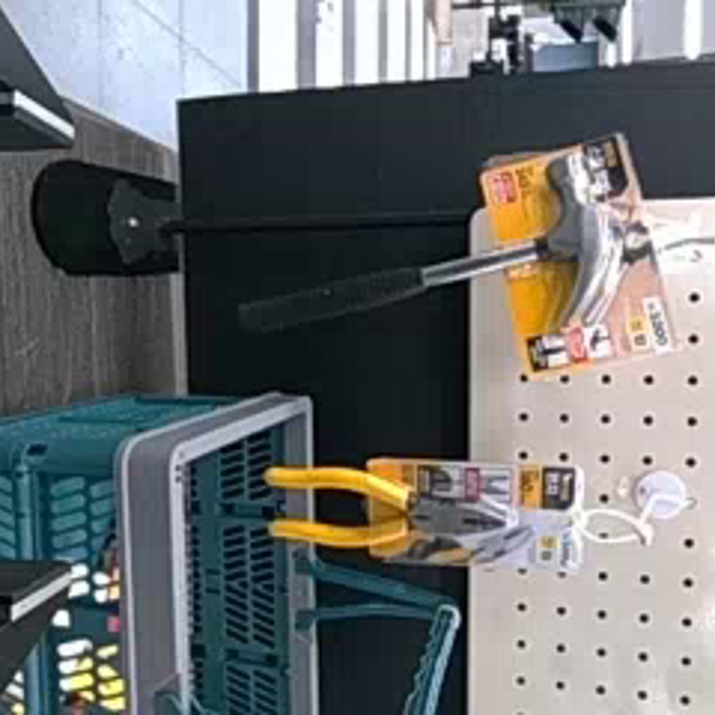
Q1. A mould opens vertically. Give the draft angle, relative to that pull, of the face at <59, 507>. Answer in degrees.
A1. 11 deg

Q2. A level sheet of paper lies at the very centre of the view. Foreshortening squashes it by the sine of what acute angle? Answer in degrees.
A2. 14 deg

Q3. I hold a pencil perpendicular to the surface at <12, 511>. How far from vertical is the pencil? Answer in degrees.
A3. 73 deg

